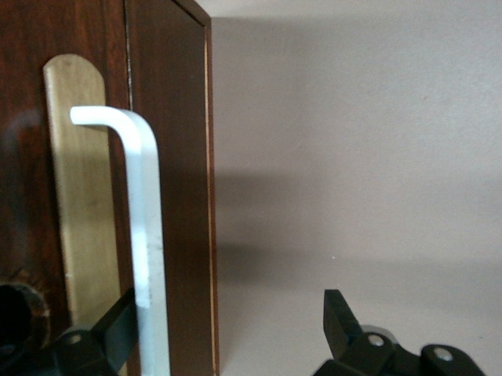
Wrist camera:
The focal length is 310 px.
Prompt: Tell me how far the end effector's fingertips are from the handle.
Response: 10.3 centimeters

